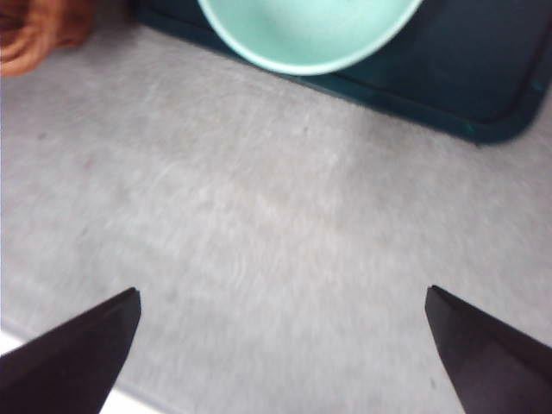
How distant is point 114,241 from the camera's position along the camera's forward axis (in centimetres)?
28.5

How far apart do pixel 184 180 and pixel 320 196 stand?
0.095 meters

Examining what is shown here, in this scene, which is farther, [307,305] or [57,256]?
[57,256]

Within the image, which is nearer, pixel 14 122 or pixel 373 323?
pixel 373 323

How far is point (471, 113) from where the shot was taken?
0.738 feet

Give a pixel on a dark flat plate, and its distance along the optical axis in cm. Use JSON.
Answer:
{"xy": [483, 78], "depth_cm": 22.2}

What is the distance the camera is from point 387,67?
232 mm

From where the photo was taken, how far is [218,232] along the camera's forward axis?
268 mm

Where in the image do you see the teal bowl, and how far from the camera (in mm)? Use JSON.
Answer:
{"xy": [306, 30], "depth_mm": 237}

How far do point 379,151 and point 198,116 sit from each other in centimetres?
12.2

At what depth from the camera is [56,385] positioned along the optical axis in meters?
0.085

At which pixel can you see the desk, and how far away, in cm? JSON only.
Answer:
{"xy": [277, 216], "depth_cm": 25.9}

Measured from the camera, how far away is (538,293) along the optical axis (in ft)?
0.757

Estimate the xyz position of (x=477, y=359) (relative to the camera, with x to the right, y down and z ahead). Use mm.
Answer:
(47, 37, 95)

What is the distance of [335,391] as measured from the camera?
0.863ft

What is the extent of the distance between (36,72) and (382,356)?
0.315m

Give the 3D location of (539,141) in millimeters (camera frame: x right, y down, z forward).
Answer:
(146, -37, 223)

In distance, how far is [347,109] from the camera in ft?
0.798

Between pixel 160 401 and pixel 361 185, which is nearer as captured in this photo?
pixel 361 185

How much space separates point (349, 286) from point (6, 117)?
0.926ft
